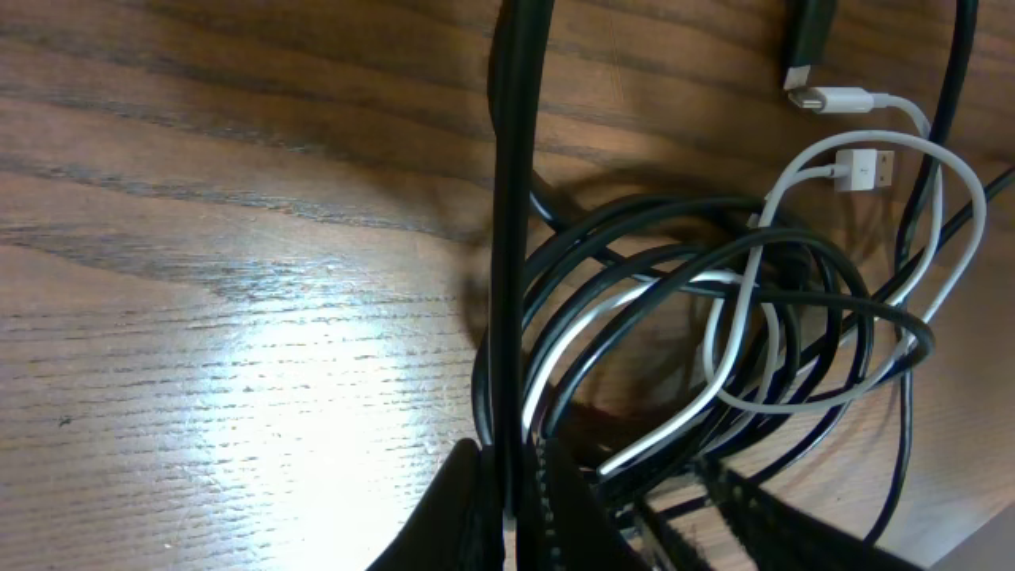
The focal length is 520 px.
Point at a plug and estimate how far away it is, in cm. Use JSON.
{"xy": [868, 164], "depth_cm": 17.5}
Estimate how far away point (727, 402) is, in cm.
18.2
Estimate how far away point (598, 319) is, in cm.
16.2
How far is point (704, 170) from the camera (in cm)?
15.5
